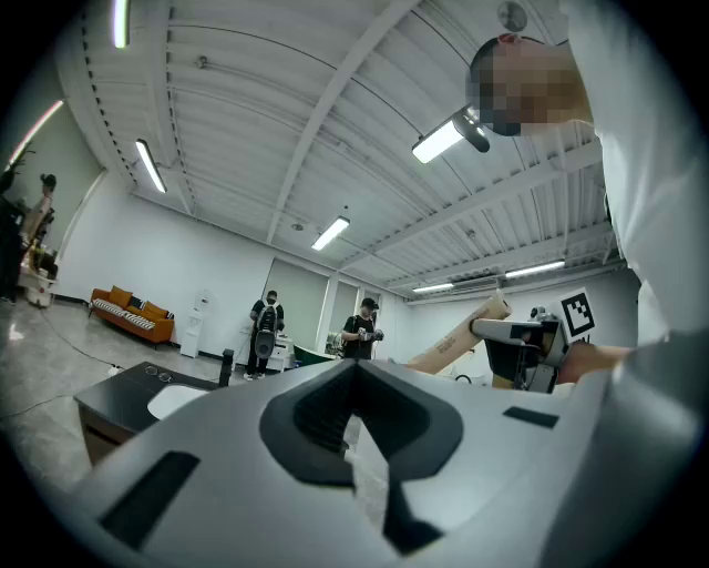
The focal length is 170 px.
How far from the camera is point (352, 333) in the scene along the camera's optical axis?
209.9 centimetres

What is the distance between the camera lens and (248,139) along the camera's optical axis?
55.70 inches

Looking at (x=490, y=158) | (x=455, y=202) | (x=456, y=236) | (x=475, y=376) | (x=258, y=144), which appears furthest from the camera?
(x=475, y=376)

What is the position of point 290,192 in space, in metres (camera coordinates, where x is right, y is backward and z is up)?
(-0.964, -2.266, 1.352)

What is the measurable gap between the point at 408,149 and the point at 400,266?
9.700 ft

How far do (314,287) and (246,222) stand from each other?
2270mm

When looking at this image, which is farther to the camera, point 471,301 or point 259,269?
point 471,301

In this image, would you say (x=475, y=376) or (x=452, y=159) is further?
(x=475, y=376)

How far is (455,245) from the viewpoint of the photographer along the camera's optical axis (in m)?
2.841

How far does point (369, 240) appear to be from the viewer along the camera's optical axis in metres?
3.250

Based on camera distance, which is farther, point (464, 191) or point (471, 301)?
point (471, 301)

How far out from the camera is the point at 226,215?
2982mm

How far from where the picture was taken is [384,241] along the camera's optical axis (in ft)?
10.205

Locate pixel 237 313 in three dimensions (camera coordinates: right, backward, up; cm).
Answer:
(-252.8, -315.8, -68.6)

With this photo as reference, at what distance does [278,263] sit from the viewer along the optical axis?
3.909 m

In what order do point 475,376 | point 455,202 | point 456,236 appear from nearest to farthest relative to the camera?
point 455,202 → point 456,236 → point 475,376

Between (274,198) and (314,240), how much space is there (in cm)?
130.0

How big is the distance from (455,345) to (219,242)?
4404mm

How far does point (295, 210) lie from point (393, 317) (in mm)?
4228

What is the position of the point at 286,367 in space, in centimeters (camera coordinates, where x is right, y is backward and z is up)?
(-152.3, -334.5, -192.5)

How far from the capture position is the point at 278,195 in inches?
92.91

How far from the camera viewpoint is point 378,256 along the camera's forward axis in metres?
3.497

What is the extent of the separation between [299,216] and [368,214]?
125.0cm
